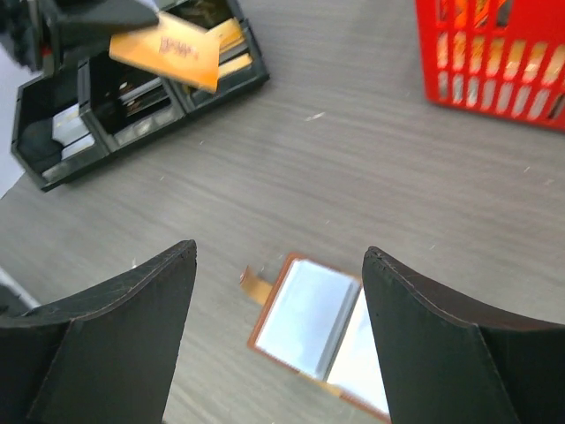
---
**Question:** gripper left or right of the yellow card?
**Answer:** right

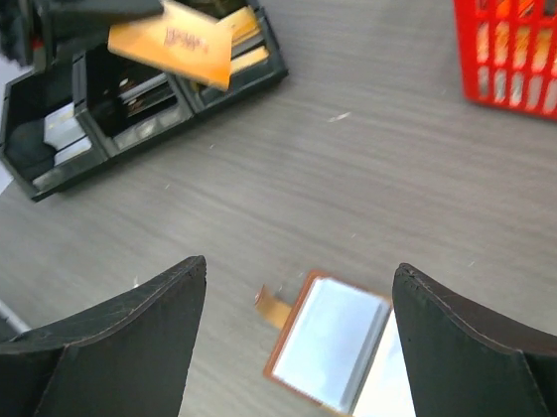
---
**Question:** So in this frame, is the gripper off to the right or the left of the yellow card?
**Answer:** right

